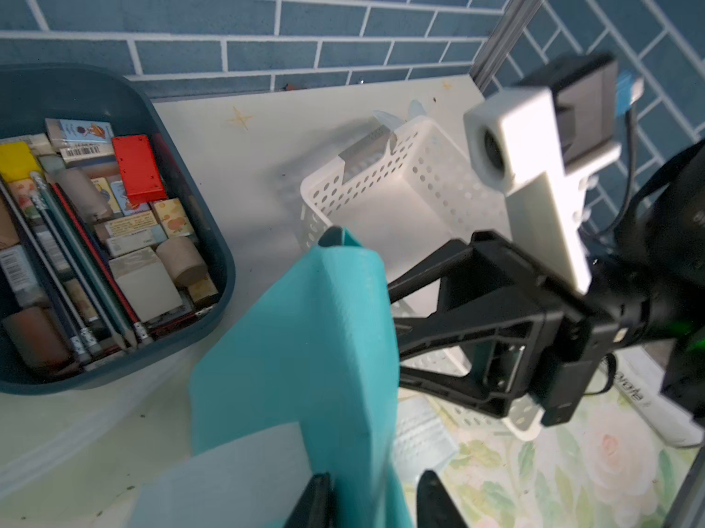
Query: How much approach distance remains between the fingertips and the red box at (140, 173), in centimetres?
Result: Estimated 23.9 centimetres.
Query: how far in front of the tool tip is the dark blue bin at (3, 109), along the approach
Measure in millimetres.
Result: Roughly 231 millimetres ahead of the tips.
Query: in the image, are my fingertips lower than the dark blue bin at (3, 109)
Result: Yes.
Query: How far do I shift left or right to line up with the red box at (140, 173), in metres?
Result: 0.212 metres to the left to line up with the red box at (140, 173).
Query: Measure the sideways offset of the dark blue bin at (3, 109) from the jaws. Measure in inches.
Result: Probably 11.8 inches to the left.
